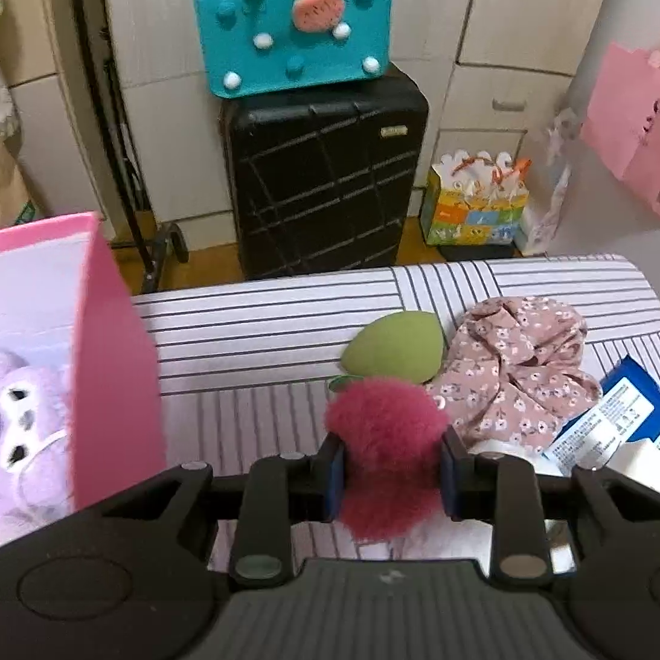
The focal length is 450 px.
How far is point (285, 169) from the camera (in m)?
0.702
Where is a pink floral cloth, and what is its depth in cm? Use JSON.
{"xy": [509, 381], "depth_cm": 23.5}
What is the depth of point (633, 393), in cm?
25.4
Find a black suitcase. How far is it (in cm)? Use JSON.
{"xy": [321, 163], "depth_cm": 71.7}
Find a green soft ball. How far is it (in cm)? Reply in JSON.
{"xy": [401, 343], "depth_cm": 22.8}
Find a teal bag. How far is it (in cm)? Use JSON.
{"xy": [278, 22], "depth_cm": 52.8}
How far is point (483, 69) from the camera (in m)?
0.872
